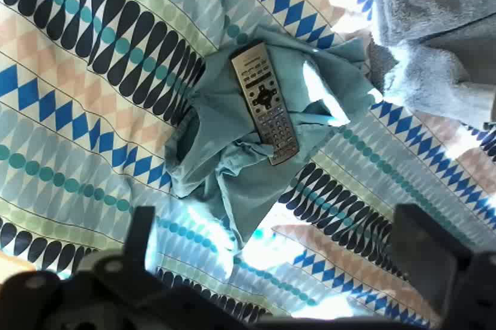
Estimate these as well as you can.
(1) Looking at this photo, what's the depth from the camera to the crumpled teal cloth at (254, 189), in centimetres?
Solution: About 67.1cm.
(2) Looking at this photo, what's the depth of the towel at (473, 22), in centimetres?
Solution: About 64.1cm.
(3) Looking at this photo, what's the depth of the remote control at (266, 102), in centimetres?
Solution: About 62.3cm.
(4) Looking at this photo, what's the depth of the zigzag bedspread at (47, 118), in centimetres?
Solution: About 50.9cm.
